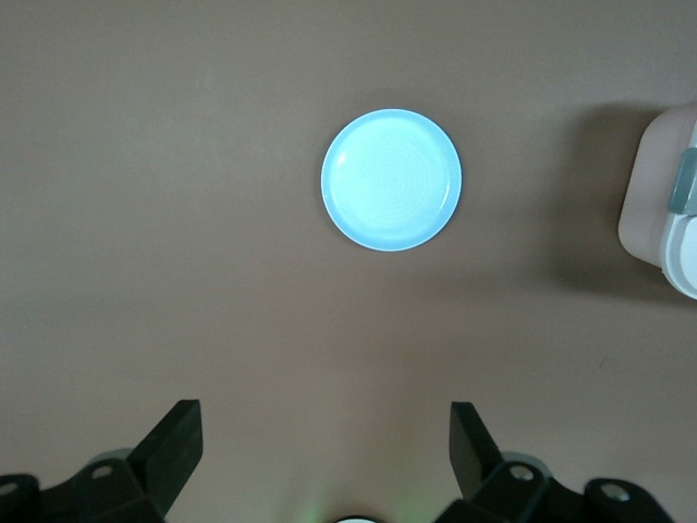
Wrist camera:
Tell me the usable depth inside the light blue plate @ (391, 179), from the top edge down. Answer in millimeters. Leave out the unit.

11

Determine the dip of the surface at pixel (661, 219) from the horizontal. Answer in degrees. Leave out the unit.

74

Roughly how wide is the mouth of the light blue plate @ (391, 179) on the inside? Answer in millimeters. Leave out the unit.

173

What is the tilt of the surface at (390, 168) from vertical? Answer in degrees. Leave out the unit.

90

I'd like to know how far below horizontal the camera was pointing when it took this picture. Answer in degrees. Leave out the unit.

77

